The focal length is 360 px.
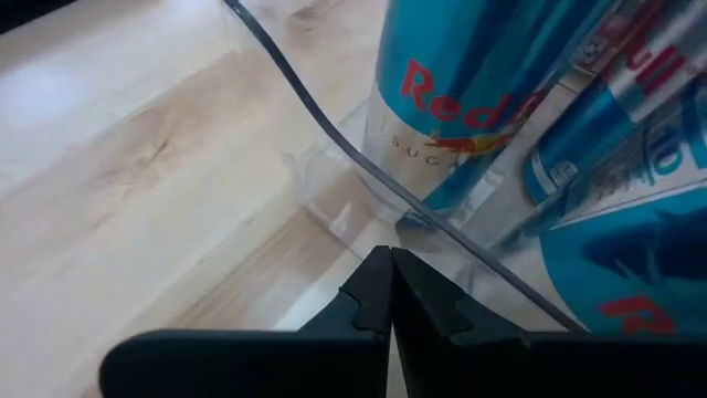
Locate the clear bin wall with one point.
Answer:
(345, 201)

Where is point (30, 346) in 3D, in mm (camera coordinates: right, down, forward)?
(-124, 54, 134)

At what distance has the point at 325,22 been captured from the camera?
0.228m

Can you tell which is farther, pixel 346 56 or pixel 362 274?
pixel 346 56

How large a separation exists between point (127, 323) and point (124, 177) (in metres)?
0.069

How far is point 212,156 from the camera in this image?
0.178 metres

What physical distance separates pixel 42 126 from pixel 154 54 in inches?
2.66

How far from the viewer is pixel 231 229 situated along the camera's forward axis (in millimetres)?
162

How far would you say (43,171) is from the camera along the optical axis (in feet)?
0.544

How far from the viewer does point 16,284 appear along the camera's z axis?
143 mm

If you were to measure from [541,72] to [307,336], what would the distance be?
87 mm

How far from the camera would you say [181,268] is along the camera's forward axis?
15.2 centimetres

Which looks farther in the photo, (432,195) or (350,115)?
(350,115)

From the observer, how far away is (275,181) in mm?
175

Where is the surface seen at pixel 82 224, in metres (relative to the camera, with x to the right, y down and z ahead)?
(-0.122, 0.010, 0.157)

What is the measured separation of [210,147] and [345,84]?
3.26 inches

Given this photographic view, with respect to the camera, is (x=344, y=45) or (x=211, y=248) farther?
(x=344, y=45)

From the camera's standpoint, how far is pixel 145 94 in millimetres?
190
